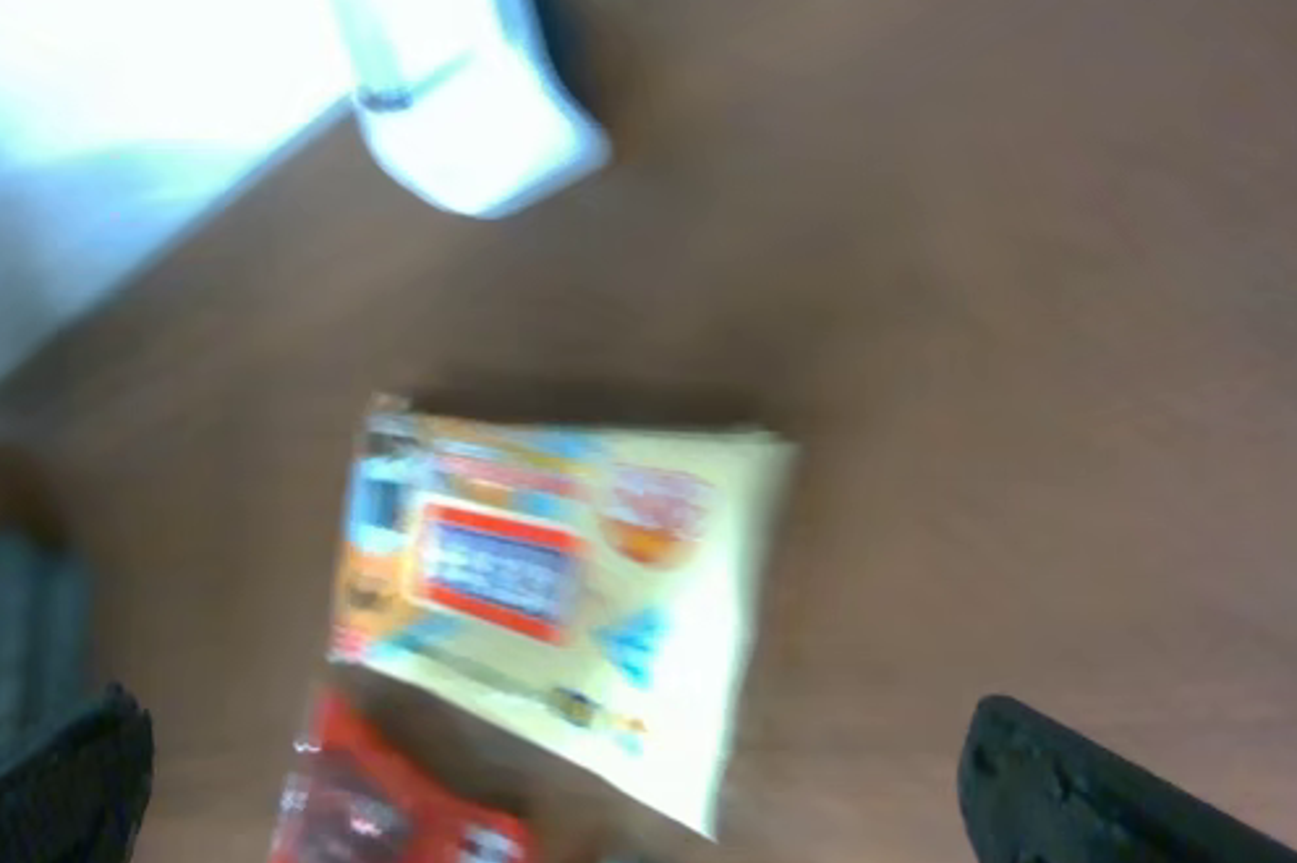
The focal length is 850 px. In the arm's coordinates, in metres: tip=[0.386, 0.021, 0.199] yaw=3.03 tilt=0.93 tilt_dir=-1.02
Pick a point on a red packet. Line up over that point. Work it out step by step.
Red packet: at (383, 835)
Where the gripper would land: (995, 684)
Error right in the image: about -0.240 m
Error up in the image: about -0.069 m
Image right, in the arm's axes = (cos(yaw), sin(yaw)) = (cos(3.03), sin(3.03)) = (-0.994, 0.111)
Image up, in the arm's axes = (-sin(yaw), cos(yaw)) = (-0.111, -0.994)
Move = error right * image right + error up * image up = -0.240 * (-0.994, 0.111) + (-0.069) * (-0.111, -0.994) = (0.246, 0.042) m
Target = tip + move = (0.386, 0.021) + (0.246, 0.042) = (0.632, 0.063) m
Length of the move = sqrt(0.246^2 + 0.042^2) = 0.250 m
Lined up before the move (within 0.02 m)? 0.250 >= 0.02, so no
